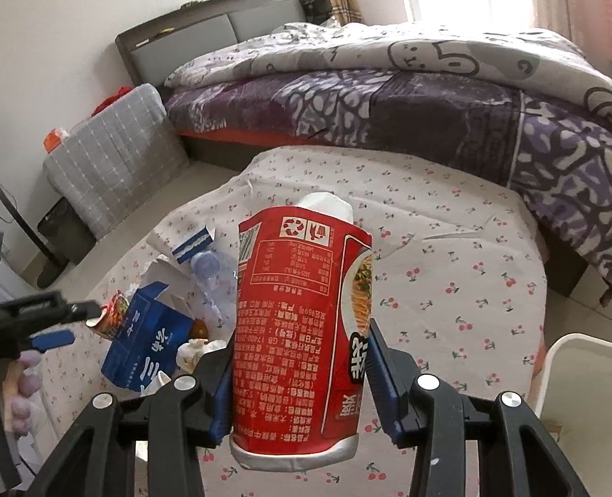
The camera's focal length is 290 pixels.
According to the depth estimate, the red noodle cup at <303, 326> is 3.2in from the camera.
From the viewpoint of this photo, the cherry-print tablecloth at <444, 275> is 10.8in away.
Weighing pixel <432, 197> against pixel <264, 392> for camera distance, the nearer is pixel <264, 392>.
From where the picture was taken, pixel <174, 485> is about 1.5in away.
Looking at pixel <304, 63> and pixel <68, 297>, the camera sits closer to pixel <304, 63>.
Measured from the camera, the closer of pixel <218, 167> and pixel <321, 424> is pixel <321, 424>.
